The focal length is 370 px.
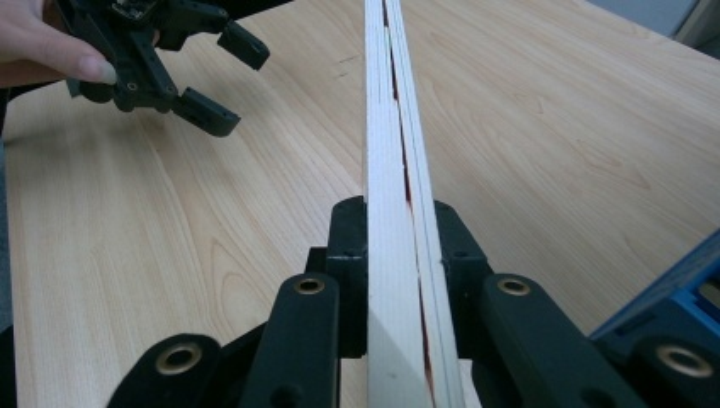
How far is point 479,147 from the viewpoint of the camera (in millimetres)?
296

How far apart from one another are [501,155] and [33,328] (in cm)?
34.0

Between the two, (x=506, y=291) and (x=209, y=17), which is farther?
(x=209, y=17)

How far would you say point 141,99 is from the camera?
0.752 ft

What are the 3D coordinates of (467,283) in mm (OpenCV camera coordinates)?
(24, 17, 80)

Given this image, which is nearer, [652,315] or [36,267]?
[652,315]

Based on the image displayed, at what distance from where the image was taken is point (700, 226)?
9.60 inches

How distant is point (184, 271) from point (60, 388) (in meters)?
0.087

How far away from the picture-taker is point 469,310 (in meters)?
0.080

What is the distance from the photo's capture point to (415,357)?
0.065 m

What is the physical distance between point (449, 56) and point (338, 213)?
32.5 cm

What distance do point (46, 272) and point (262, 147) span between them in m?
0.173

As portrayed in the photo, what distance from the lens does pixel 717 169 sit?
271 mm

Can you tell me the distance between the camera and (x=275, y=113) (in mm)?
333

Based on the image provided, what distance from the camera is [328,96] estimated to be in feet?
1.125

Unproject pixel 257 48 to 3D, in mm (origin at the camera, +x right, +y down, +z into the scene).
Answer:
(-86, -132, 311)
